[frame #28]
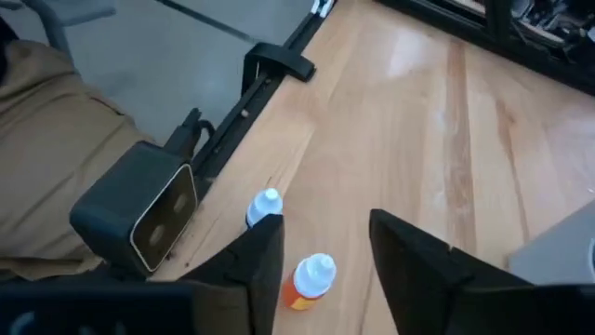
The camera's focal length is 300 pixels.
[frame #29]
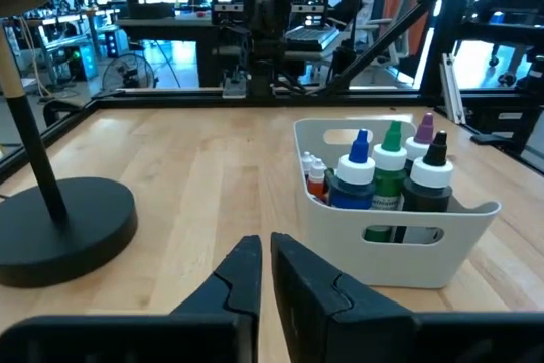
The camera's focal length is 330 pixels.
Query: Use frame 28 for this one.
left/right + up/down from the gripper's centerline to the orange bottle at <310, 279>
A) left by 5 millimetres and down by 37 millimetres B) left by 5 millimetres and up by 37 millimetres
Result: A
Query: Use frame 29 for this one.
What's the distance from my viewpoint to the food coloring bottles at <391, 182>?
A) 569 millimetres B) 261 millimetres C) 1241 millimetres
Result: B
